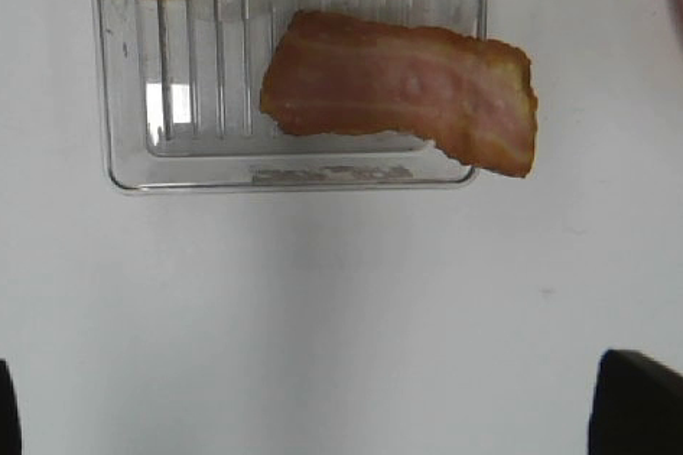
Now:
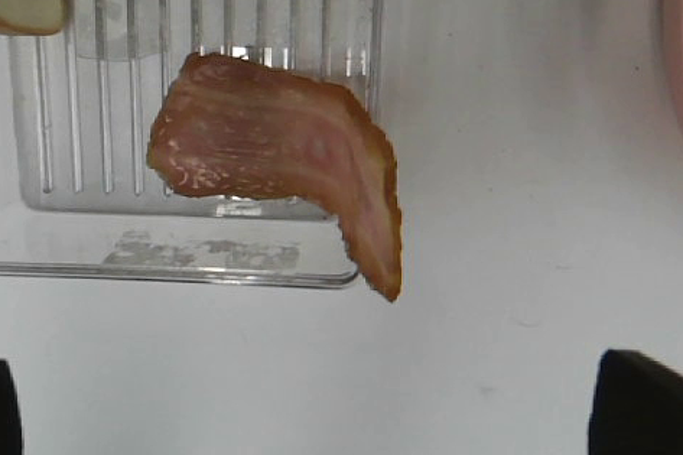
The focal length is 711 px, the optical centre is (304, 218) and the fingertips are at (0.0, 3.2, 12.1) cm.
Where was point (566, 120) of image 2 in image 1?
[602, 57]
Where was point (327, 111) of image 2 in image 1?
[422, 51]
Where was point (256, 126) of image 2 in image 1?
[356, 70]
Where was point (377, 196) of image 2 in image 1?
[507, 94]
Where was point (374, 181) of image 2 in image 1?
[502, 84]
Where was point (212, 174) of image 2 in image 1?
[318, 113]
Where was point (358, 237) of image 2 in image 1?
[476, 140]
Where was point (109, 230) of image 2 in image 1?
[232, 165]
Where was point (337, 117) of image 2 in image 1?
[433, 53]
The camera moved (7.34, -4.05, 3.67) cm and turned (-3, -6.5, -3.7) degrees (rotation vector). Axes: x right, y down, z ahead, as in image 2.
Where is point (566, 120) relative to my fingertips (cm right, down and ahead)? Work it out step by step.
Same point in image 1: (602, 57)
Lens distortion: small
Corrected for the turn = (602, 57) rotated by (3, 6.5, 3.7) degrees = (719, 31)
Parallax in x = 719 - 566 = 153 px
Pixels from centre = 719 - 304 = 415 px
Depth = (focal length * move right - pixels from centre * move ahead) / parallax = (711 * 7.34 - 415 * 3.67) / 153 = (5218.74 - 1523.05) / 153 = 3695.69 / 153 = 24.2 cm
Right of the camera = (x - centre x) * depth / focal length = (566 - 304) * 24.2 / 711 = 8.9 cm
Down from the camera = (y - centre y) * depth / focal length = (120 - 218) * 24.2 / 711 = -3.3 cm
From the fingertips = (right, down, depth) - fingertips = (8.9, -3.3, 24.2) - (0.0, 3.2, 12.1) = (8.9, -6.5, 12.1) cm
Is that point where the fingertips would close? no
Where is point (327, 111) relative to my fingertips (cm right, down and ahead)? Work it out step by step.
Same point in image 1: (422, 51)
Lens distortion: small
Corrected for the turn = (422, 51) rotated by (3, 6.5, 3.7) degrees = (521, 17)
Parallax in x = 521 - 327 = 194 px
Pixels from centre = 521 - 304 = 217 px
Depth = (focal length * move right - pixels from centre * move ahead) / parallax = (711 * 7.34 - 217 * 3.67) / 194 = (5218.74 - 796.39) / 194 = 4422.35 / 194 = 22.8 cm
Right of the camera = (x - centre x) * depth / focal length = (327 - 304) * 22.8 / 711 = 0.7 cm
Down from the camera = (y - centre y) * depth / focal length = (111 - 218) * 22.8 / 711 = -3.4 cm
From the fingertips = (right, down, depth) - fingertips = (0.7, -3.4, 22.8) - (0.0, 3.2, 12.1) = (0.7, -6.6, 10.7) cm
Is that point where the fingertips would close? no
